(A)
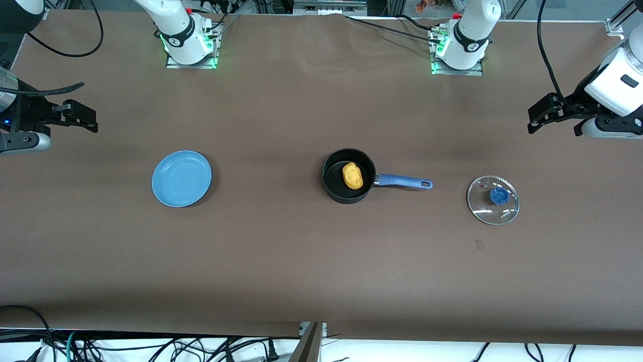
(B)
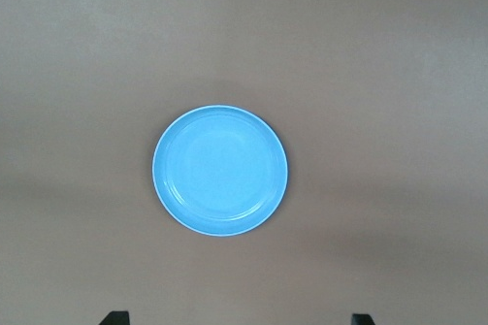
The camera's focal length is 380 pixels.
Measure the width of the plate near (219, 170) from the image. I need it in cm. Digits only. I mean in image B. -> 20
